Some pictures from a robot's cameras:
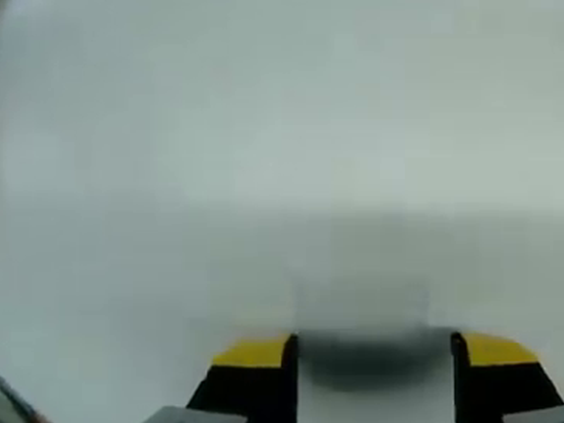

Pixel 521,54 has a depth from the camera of 10.3 centimeters.
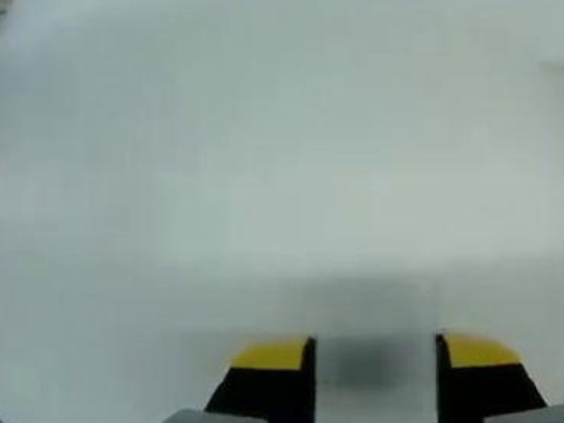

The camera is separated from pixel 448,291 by 13.4 centimeters.
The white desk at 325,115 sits 15.6 centimeters from the camera.
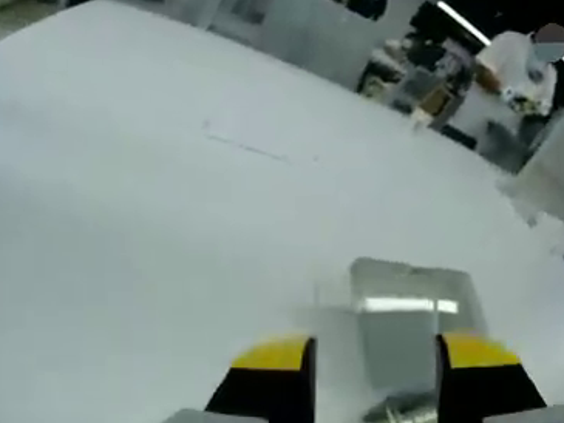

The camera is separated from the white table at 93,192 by 30.3 centimeters.
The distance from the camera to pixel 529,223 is 88.6 centimeters.
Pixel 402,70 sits 273.6 centimeters from the camera.
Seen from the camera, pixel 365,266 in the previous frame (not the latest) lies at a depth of 14.3 centimeters.
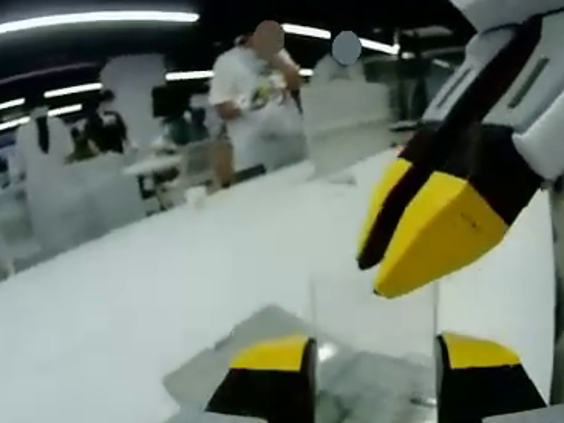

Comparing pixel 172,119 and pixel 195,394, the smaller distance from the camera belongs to pixel 195,394.
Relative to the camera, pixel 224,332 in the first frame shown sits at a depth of 14.2 centimeters.
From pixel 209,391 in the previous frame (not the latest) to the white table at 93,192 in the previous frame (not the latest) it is 22.1 centimeters.
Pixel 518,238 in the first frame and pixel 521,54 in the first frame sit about 8.3 centimeters from each other.
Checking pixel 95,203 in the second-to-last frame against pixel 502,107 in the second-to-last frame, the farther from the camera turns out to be pixel 502,107 in the second-to-last frame.
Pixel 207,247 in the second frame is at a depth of 15.9 centimeters.
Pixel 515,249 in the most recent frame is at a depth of 48.2 centimeters.
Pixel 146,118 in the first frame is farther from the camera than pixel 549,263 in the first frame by 5.3 centimeters.
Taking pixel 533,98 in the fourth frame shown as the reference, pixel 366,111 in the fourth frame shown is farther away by 142.9 centimeters.
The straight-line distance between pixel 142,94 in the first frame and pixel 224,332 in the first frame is 12.3 centimeters.
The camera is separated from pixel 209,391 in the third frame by 21.3 centimeters.
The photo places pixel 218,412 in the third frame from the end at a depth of 7.2 centimeters.
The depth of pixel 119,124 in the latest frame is 388.5 centimeters.
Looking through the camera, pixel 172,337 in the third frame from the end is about 15.8 centimeters away.
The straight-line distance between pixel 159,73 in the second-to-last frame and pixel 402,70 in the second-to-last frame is 276.7 centimeters.
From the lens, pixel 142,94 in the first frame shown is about 15.6 centimeters away.
